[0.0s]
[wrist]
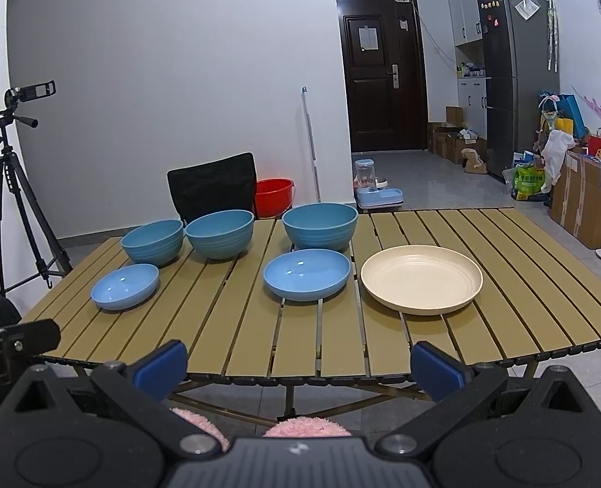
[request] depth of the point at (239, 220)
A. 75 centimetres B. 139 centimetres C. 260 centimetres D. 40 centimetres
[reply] A
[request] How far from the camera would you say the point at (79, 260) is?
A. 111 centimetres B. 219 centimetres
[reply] B
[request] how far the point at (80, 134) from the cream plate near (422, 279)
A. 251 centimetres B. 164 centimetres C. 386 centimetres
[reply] A
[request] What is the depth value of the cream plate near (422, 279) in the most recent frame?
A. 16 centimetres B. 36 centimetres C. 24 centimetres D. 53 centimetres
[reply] D
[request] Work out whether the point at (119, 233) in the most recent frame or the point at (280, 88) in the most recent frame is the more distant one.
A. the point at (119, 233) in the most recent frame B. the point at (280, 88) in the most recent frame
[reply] A
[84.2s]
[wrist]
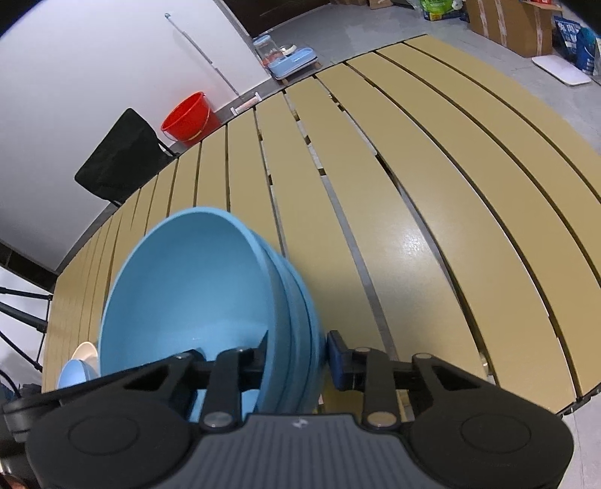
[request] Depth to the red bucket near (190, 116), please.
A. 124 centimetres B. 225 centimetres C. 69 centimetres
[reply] A
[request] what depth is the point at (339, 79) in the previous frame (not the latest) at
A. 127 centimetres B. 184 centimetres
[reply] B
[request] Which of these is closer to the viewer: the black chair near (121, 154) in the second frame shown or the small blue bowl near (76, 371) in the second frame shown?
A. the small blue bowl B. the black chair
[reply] A
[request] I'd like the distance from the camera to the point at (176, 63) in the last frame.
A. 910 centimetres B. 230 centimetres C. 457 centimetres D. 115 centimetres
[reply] D
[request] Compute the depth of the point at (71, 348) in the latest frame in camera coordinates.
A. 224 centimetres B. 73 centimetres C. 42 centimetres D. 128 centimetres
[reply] C
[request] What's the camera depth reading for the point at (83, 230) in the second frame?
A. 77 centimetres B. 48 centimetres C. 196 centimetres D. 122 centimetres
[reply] C
